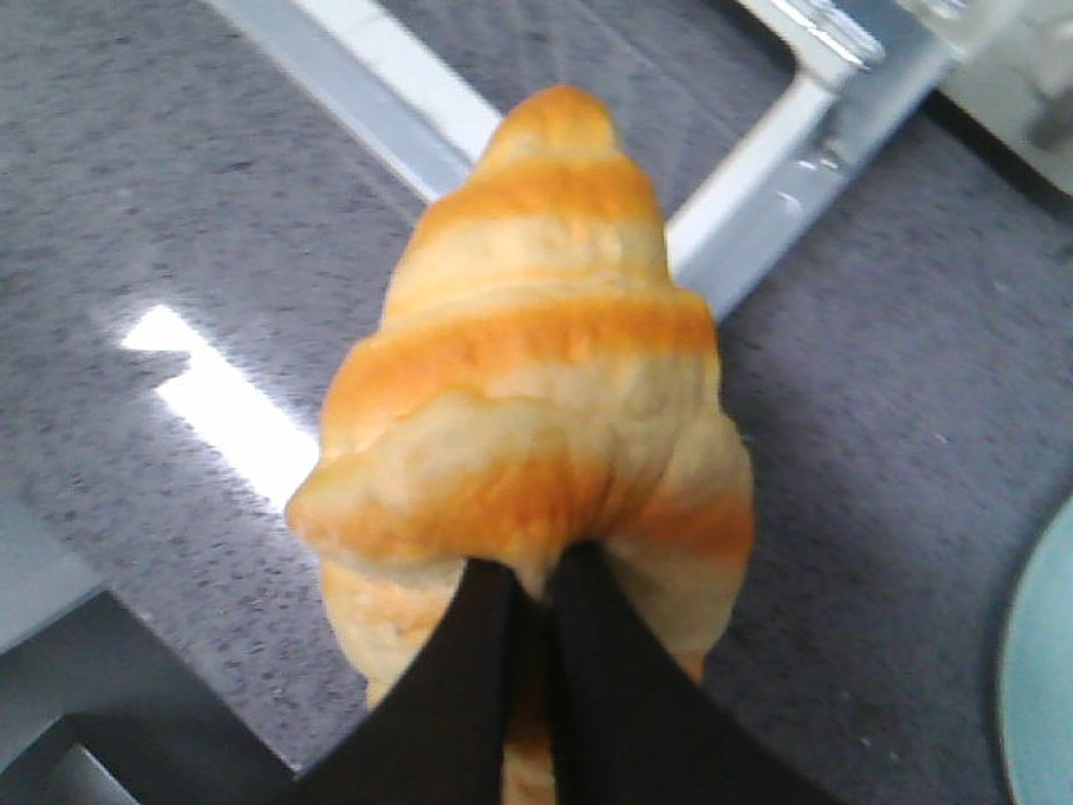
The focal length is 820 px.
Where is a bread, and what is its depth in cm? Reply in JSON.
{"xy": [527, 410], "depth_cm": 11.4}
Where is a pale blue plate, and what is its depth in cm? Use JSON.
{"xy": [1036, 653], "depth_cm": 29.3}
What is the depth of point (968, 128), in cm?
32.5
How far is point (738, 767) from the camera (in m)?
0.065
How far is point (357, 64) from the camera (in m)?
0.283
